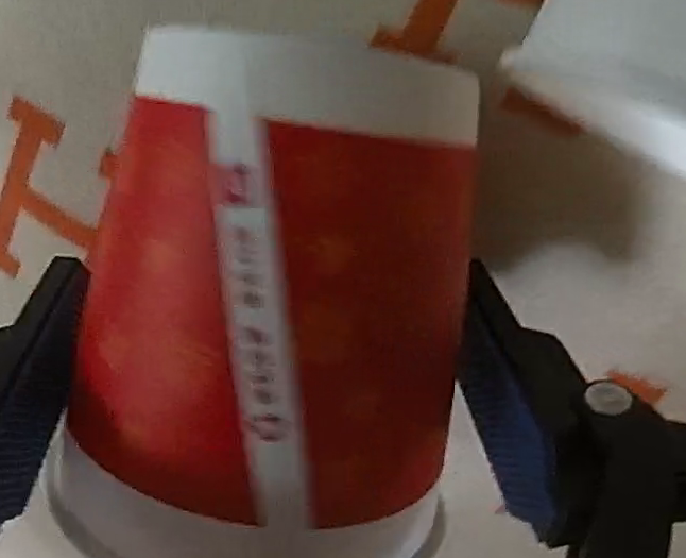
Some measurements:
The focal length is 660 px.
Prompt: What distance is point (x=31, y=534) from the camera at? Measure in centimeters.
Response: Relative to the camera, point (x=31, y=534) sits at a depth of 20 centimeters.

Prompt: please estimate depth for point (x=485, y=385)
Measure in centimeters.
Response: The estimated depth of point (x=485, y=385) from the camera is 10 centimeters.

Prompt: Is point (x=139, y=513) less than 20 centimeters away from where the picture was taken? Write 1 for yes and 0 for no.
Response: 1

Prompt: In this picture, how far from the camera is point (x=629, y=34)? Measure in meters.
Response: Relative to the camera, point (x=629, y=34) sits at a depth of 0.06 meters.

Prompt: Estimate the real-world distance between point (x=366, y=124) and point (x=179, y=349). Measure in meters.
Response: The distance from point (x=366, y=124) to point (x=179, y=349) is 0.04 meters.

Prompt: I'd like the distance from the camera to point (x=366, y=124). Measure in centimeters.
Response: The distance from the camera to point (x=366, y=124) is 8 centimeters.

